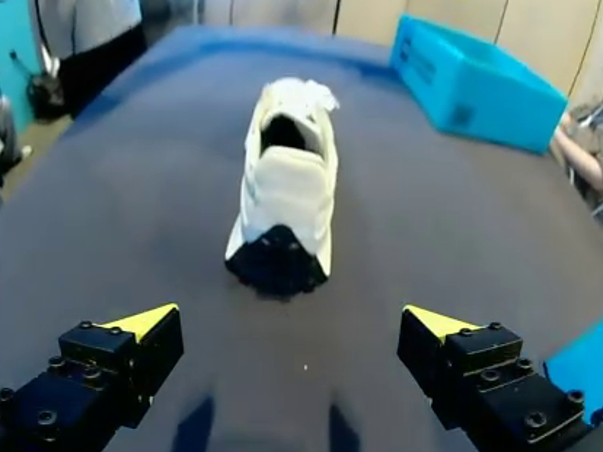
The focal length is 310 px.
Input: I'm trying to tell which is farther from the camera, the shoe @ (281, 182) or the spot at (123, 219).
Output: spot at (123, 219)
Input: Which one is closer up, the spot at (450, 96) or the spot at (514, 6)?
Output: spot at (450, 96)
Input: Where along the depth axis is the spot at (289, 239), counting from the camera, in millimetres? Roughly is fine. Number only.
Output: 205
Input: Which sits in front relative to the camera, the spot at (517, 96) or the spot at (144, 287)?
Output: spot at (144, 287)
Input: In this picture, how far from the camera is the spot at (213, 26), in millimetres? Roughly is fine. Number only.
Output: 824
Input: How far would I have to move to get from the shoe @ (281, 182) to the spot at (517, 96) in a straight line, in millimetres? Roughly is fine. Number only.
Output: 507
